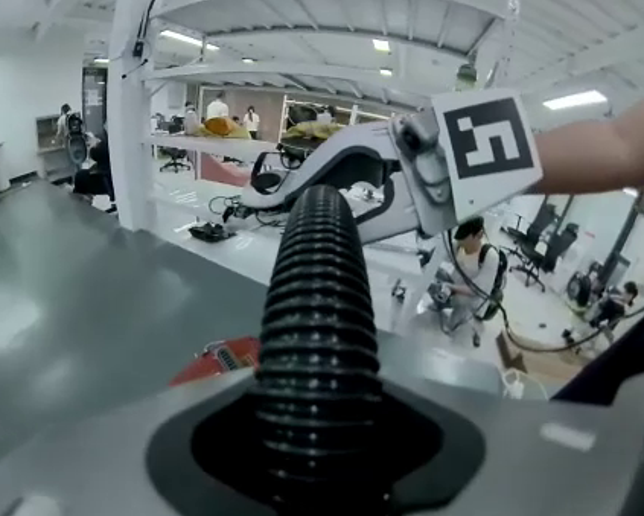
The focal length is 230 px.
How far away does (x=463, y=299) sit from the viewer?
1470 mm

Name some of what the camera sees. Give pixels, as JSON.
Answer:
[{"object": "vacuum hose", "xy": [315, 306]}]

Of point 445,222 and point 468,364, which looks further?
point 468,364

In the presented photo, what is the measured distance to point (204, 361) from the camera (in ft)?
1.486

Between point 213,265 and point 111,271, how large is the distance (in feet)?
2.174

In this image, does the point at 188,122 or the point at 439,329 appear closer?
the point at 188,122

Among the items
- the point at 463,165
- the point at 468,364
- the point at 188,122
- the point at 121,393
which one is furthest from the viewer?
the point at 188,122

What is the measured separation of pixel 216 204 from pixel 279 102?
5874mm

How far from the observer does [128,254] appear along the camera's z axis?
1273 mm

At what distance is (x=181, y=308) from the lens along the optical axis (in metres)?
1.054

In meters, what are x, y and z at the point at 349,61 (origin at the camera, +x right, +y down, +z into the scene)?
(0.625, -4.170, 3.956)

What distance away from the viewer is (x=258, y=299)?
1.242 metres

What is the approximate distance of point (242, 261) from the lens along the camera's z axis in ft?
5.662

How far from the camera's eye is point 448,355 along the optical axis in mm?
1147

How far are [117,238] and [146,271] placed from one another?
580 millimetres

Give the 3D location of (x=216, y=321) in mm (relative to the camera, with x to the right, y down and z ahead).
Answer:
(-513, 318, 1045)

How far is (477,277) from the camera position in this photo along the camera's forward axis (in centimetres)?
145.6

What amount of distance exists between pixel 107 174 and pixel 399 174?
109.92 inches
